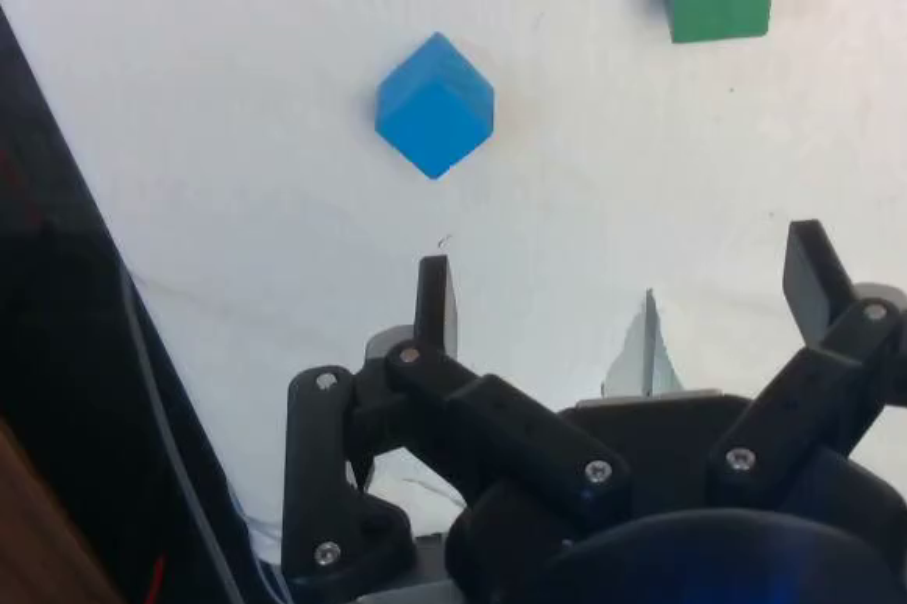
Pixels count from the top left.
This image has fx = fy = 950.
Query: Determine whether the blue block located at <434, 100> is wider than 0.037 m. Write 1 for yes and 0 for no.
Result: 1
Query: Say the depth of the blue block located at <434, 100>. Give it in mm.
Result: Around 532 mm.
